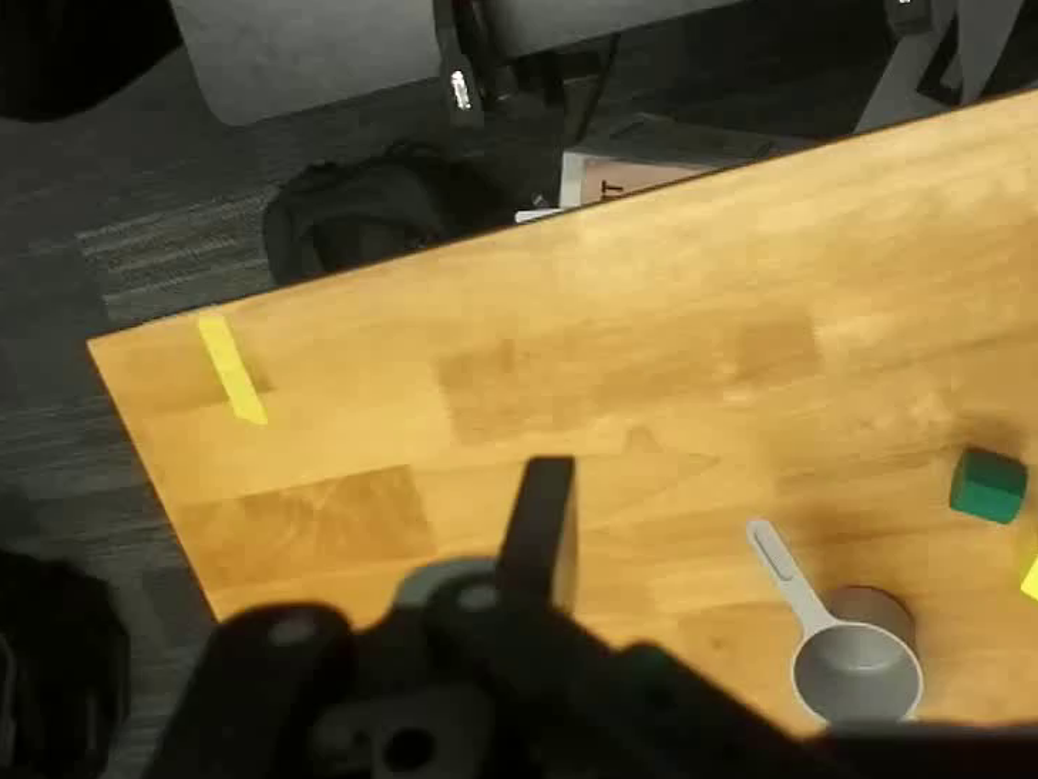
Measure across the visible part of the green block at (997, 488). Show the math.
Physical size ≈ 4.3 cm
Edge pixels: (955, 476), (1025, 496)
Size in the image = √((1025 − 955)² + (496 − 476)²) = 73 px
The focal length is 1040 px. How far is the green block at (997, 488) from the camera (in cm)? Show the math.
Depth = focal length × physical size ÷ size in the image = 1040 × 4.3 ÷ 73 = 61.3 cm
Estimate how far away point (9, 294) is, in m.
1.736
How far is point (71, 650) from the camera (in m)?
1.821
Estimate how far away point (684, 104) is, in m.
1.353
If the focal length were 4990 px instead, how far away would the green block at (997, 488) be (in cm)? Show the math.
Depth = focal length × physical size ÷ size in the image = 4990 × 4.3 ÷ 73 = 293.9 cm
